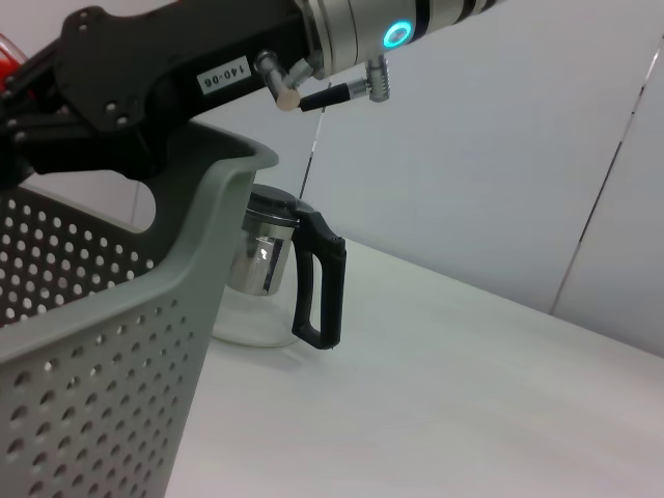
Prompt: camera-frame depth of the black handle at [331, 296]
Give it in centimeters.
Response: 49.0 centimeters

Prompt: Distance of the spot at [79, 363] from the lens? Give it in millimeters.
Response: 184 millimeters

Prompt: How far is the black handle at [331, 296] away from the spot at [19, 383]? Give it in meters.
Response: 0.339 meters

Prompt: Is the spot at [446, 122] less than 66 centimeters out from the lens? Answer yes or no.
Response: no

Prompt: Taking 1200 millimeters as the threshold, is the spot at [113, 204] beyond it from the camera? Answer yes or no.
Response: no

